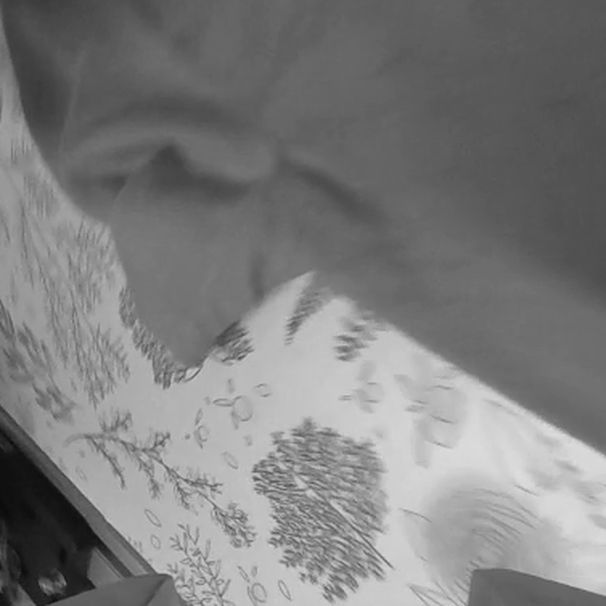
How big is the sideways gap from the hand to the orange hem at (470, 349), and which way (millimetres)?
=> Right by 39 millimeters
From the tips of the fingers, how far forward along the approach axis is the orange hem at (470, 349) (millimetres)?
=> Approx. 78 millimeters
